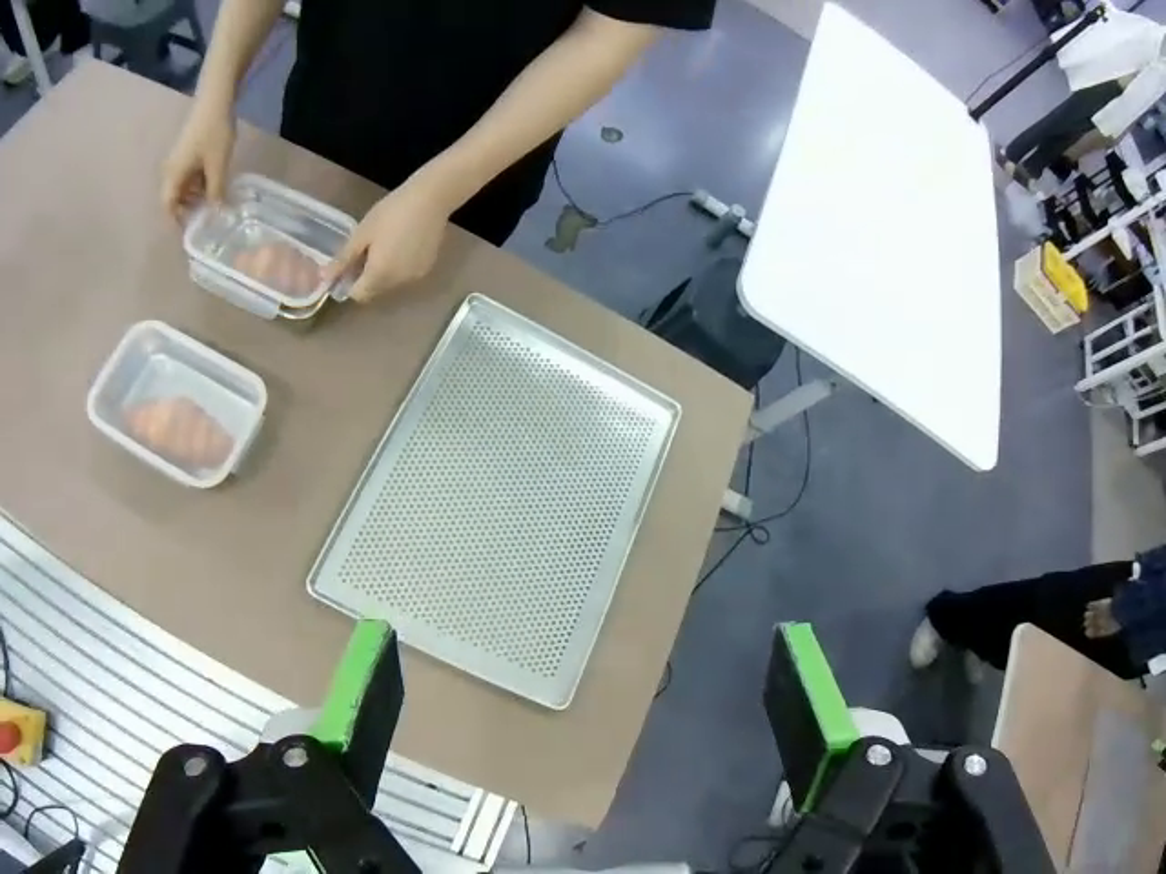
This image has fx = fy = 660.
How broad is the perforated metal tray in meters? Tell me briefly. About 0.306 m, judging by the image.
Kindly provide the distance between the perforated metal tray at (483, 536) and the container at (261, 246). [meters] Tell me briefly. Close to 0.421 m.
